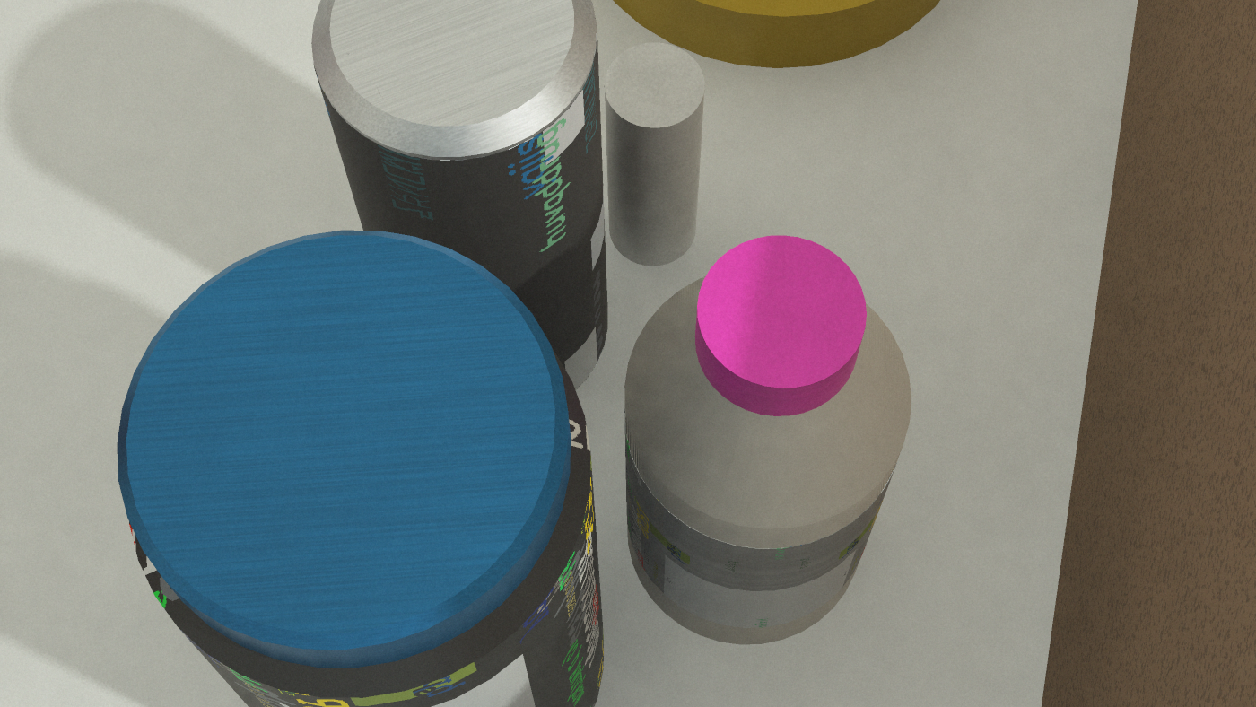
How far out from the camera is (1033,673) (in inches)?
16.18

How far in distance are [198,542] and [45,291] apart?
0.673ft

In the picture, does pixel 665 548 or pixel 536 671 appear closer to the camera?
pixel 536 671

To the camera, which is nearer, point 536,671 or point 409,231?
point 536,671

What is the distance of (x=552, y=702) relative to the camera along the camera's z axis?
0.346 metres

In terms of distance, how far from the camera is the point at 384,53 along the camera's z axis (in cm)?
32.3

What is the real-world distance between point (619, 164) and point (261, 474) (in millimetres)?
163

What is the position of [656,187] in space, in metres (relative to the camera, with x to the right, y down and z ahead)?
(0.007, -0.039, 0.417)

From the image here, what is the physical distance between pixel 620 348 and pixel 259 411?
175 millimetres

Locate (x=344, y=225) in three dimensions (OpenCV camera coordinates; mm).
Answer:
(-74, -33, 460)

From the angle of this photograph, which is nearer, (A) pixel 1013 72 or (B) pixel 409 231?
(B) pixel 409 231

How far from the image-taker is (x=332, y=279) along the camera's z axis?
289 mm

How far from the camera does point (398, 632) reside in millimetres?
266

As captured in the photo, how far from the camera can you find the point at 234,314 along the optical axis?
0.286 m

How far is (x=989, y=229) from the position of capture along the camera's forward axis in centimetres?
45.9

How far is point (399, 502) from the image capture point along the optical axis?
0.896 ft

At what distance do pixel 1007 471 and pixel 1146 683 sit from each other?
127mm
